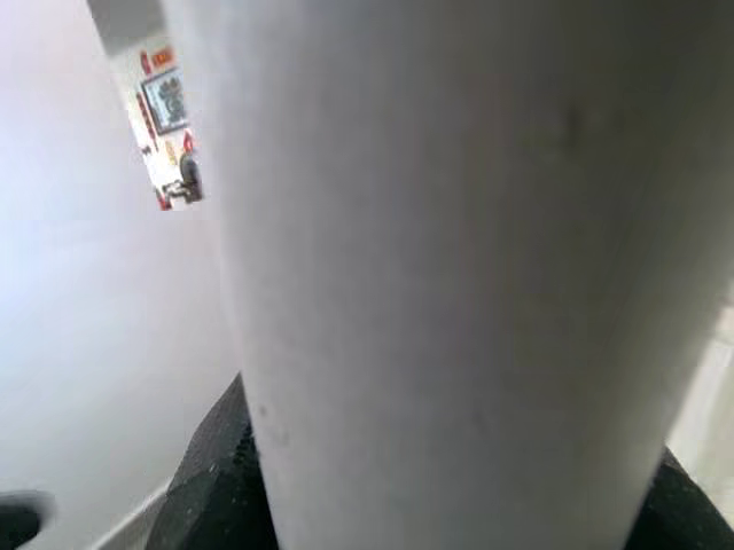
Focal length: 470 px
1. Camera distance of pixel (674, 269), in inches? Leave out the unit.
1.8
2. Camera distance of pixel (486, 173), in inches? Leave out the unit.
1.6
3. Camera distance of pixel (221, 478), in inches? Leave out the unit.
2.4
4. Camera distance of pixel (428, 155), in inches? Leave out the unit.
1.6
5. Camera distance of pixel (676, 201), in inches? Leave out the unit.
1.7
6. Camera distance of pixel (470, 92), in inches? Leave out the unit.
1.6
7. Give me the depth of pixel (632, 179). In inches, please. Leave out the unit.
1.6
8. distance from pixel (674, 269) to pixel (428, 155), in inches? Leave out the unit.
1.1
